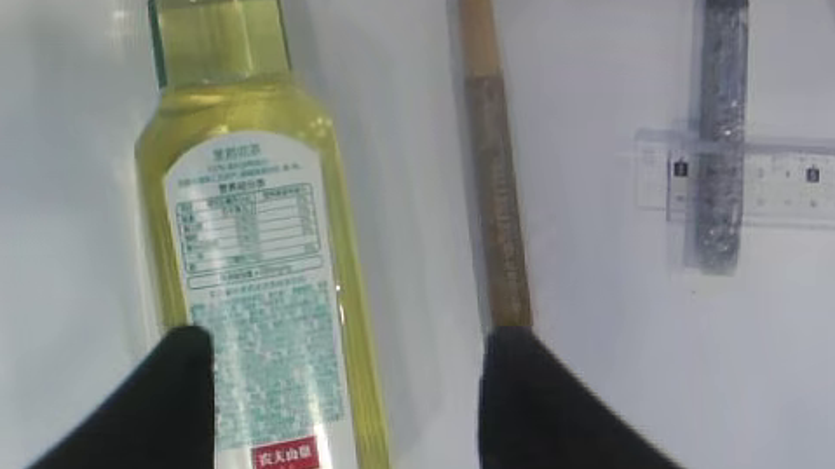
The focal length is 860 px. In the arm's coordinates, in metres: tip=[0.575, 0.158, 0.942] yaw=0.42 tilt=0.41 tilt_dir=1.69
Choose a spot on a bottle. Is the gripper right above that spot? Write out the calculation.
Bottle: pixel (251, 274)
Going straight down, the gripper lands at: (290, 285)
Offset right in the picture ≈ -0.010 m
Offset up in the picture ≈ 0.004 m
Picture right, in the arm's axes = (cos(yaw), sin(yaw)) = (cos(0.42), sin(0.42)) = (0.913, 0.408)
Picture up, in the arm's axes = (-sin(yaw), cos(yaw)) = (-0.408, 0.913)
Move = offset right × picture right + offset up × picture up = -0.010 × (0.913, 0.408) + 0.004 × (-0.408, 0.913) = (-0.011, 0.000) m
New position = tip + move = (0.575, 0.158) + (-0.011, 0.000) = (0.564, 0.158) m
Distance to move = √((-0.011)² + 0.000²) = 0.011 m
Lined up (within 0.02 m)? 0.011 < 0.02, so yes
